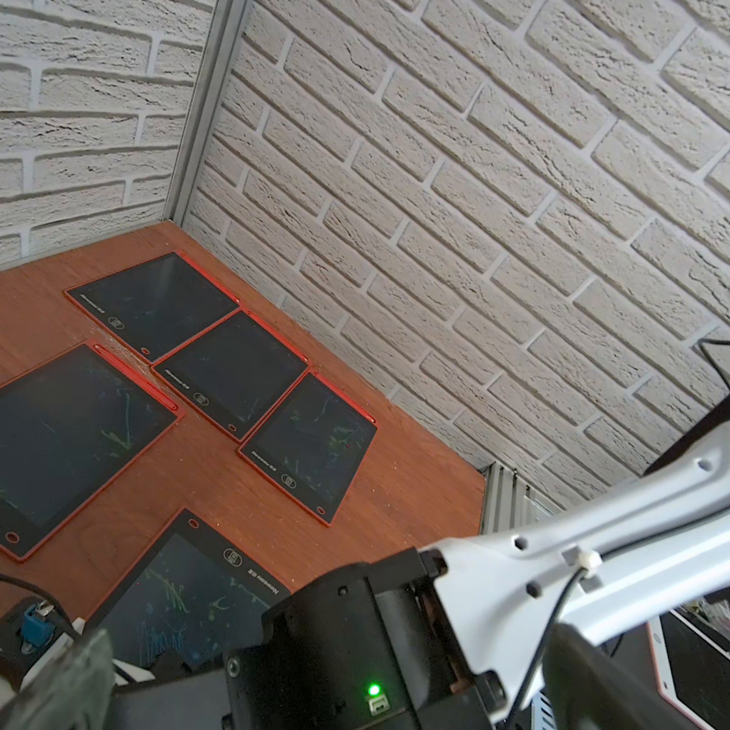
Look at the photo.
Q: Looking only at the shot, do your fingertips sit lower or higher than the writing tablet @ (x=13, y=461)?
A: The fingertips are lower in the shot.
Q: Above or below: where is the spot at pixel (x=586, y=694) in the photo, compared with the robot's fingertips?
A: The spot at pixel (x=586, y=694) appears below the robot's fingertips in the photo.
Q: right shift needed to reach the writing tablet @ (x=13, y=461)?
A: No
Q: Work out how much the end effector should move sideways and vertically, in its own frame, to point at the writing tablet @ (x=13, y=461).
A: You'd move 29.2 cm to the left and 14.7 cm down.
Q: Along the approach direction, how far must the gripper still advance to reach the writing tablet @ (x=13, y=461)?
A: Around 26.9 cm to go.
